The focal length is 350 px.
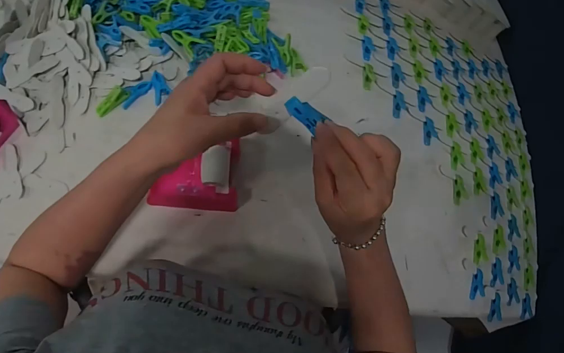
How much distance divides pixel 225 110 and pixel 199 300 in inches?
11.54

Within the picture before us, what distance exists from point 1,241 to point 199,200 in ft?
0.934

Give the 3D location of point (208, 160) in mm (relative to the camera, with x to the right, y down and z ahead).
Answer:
(-92, -21, 429)

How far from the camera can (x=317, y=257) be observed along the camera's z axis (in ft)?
1.541

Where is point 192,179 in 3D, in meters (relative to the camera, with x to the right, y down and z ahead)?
(-0.108, 0.003, 0.415)

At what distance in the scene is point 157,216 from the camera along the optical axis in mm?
424

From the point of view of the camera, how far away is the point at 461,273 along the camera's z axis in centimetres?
53.3

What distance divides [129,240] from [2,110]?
0.280 meters

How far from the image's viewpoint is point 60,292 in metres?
0.292

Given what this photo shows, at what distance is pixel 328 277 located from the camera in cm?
46.5

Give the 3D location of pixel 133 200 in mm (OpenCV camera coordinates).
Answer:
(-135, 20, 298)

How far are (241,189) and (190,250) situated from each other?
0.106m

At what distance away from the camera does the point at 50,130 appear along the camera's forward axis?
0.408 m

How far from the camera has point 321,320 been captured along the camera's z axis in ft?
1.053

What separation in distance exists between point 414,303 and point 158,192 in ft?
1.364

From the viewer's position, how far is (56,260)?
0.901 feet

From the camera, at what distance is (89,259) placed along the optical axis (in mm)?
305
